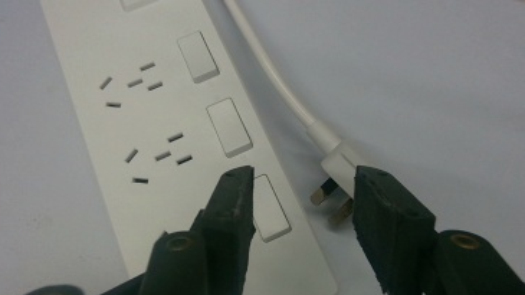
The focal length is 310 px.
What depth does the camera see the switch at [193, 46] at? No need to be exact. 0.17 meters.
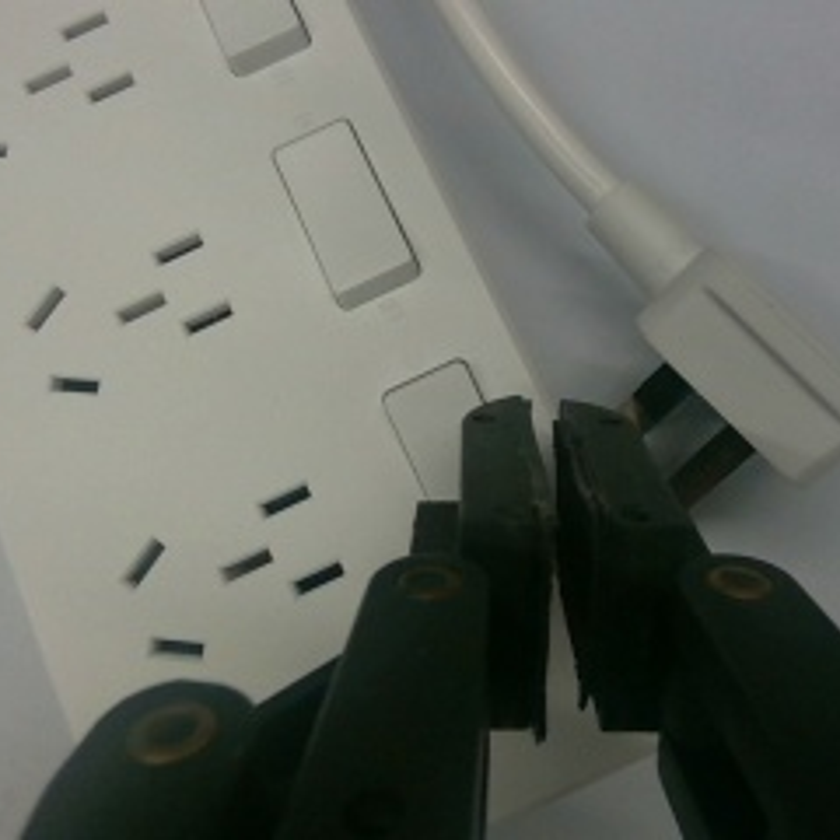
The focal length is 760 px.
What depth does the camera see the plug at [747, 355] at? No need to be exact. 0.10 meters.
